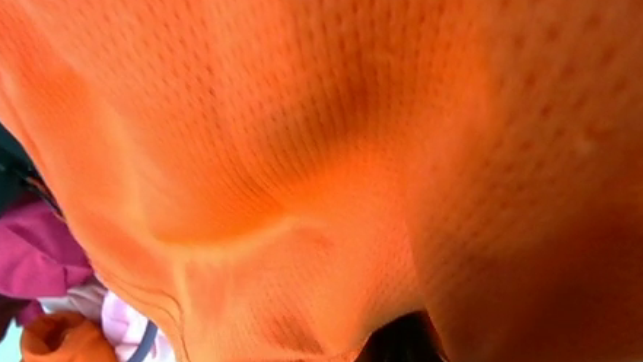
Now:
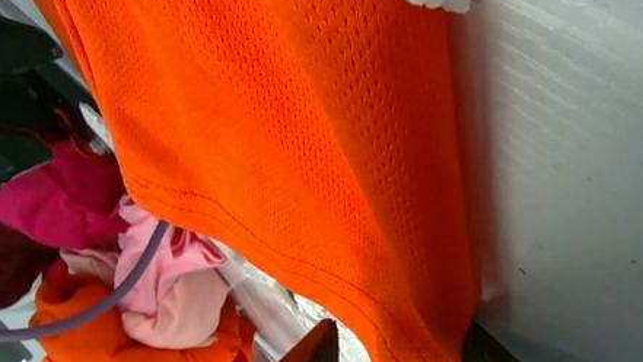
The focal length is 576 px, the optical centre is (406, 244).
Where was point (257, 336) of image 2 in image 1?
hidden
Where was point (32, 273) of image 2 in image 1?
[5, 321]
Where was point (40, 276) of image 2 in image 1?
[13, 321]
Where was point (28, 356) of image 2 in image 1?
out of view
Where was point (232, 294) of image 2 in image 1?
hidden
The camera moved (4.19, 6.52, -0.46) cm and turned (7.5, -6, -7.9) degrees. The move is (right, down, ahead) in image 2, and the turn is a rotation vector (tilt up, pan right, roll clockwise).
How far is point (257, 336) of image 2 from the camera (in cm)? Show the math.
Match in image 1: hidden, so can't triangulate
Depth ~ 72.6 cm
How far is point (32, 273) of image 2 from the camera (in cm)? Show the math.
Match in image 1: (5, 321)
Lens distortion: too large to triangulate
Depth ~ 56.3 cm
